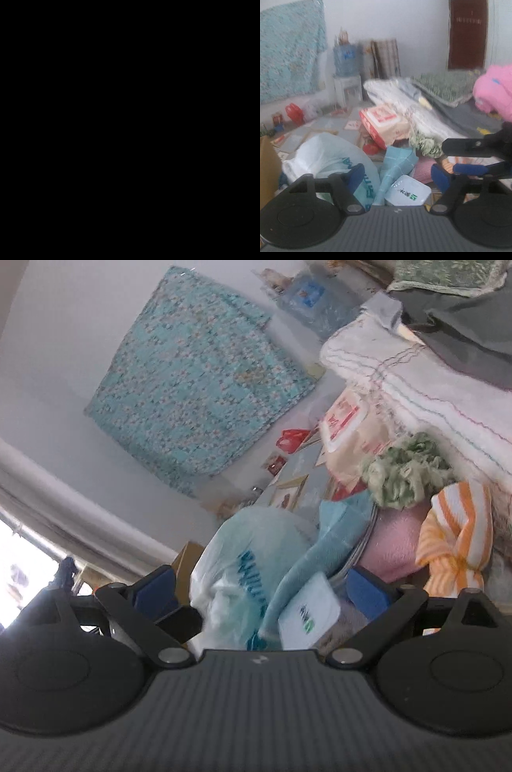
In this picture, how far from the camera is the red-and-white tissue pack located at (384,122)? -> 40.4 centimetres
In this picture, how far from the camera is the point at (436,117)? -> 42.1 centimetres
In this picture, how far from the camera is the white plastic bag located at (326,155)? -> 23.4 centimetres
